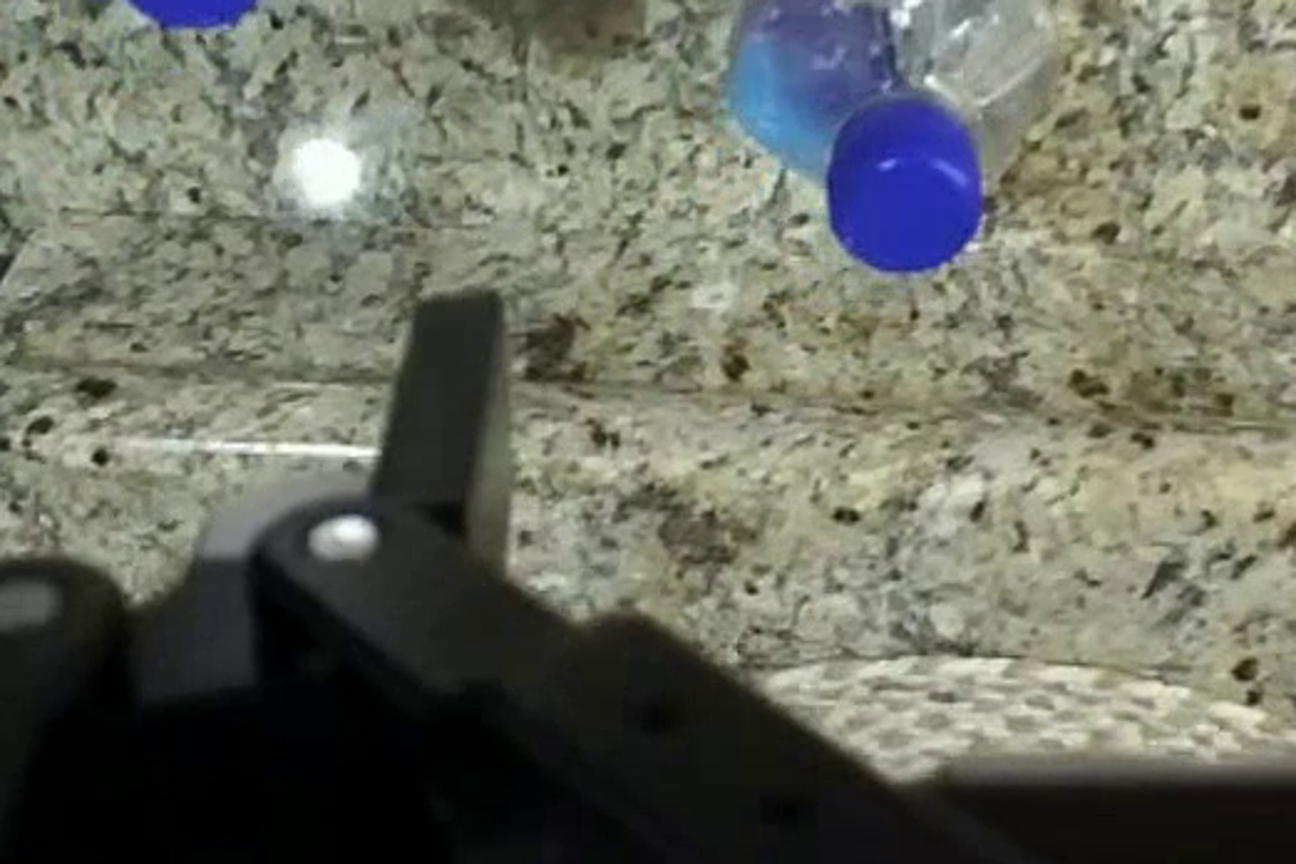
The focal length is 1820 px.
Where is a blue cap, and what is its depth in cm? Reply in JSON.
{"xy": [909, 155], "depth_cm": 35.0}
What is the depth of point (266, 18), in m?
0.544
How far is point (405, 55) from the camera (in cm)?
54.8
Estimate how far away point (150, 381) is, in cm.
50.4
